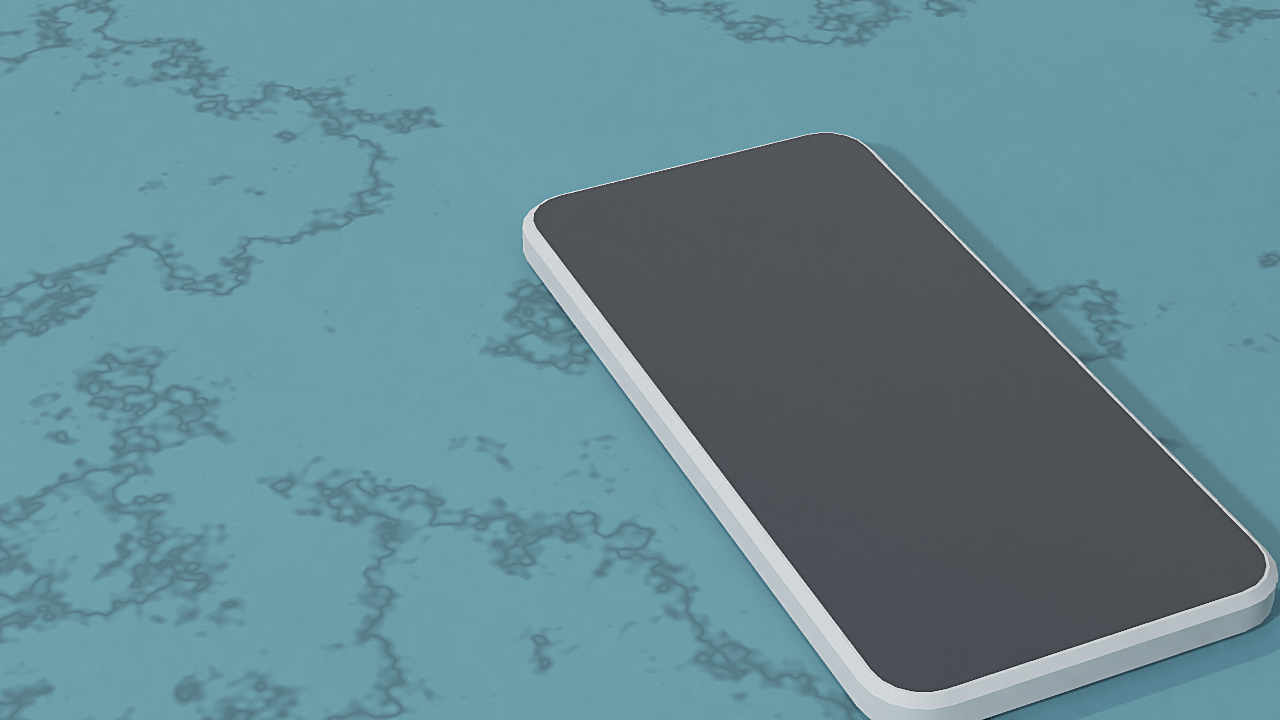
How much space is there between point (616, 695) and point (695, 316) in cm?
8.7

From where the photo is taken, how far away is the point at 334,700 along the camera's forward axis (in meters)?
0.394

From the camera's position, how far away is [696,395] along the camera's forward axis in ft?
1.446

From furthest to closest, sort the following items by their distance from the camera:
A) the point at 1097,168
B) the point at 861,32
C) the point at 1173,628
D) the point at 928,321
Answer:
the point at 861,32, the point at 1097,168, the point at 928,321, the point at 1173,628

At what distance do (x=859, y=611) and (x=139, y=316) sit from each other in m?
0.151

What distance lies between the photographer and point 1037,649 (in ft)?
1.282

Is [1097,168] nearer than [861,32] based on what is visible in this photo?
Yes

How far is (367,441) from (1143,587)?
131 mm

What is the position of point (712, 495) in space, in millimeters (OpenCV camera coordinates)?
(12, 22, 425)

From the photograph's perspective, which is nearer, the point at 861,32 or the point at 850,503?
the point at 850,503

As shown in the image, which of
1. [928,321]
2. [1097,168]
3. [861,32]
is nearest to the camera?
[928,321]

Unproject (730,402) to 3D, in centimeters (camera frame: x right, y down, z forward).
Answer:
(1.5, 0.7, 43.9)

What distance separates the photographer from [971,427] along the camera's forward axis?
43.4cm

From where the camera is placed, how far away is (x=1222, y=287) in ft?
1.575

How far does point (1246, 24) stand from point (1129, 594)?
197 mm

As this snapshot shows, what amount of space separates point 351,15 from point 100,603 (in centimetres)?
18.8

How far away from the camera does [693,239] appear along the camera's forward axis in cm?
47.8

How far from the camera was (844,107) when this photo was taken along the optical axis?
53.1cm

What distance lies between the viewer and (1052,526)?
1.356ft

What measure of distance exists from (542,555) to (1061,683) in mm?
85

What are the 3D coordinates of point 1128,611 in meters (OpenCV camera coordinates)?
(0.073, 0.038, 0.398)

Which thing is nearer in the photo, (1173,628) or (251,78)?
(1173,628)

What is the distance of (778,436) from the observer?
432 mm
